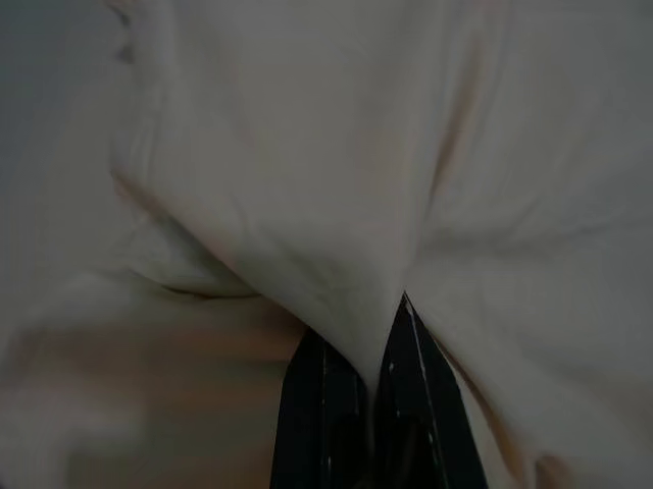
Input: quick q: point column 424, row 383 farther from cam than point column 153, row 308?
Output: No
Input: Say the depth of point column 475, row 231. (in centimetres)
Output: 10.2 cm
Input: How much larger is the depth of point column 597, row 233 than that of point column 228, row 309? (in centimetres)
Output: 2.2 cm
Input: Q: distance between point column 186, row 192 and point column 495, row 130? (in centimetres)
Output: 8.0 cm
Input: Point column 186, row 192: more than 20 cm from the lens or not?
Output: No
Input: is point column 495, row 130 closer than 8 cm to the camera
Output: No
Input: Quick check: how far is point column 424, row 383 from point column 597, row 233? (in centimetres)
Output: 7.7 cm
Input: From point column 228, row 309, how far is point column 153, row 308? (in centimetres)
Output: 1.9 cm
